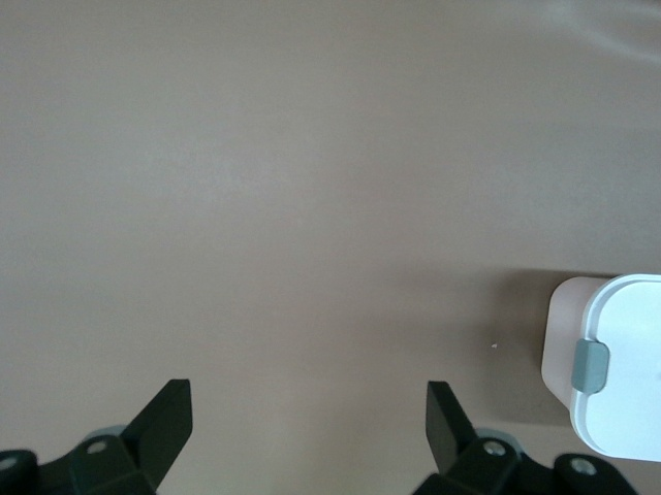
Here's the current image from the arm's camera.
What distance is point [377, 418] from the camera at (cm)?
65.2 cm

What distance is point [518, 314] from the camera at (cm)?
63.6 cm

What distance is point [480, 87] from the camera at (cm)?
60.8 cm

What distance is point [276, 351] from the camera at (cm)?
64.4 cm

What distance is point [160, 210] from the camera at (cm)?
62.7 cm

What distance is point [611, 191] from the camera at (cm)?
61.9 cm

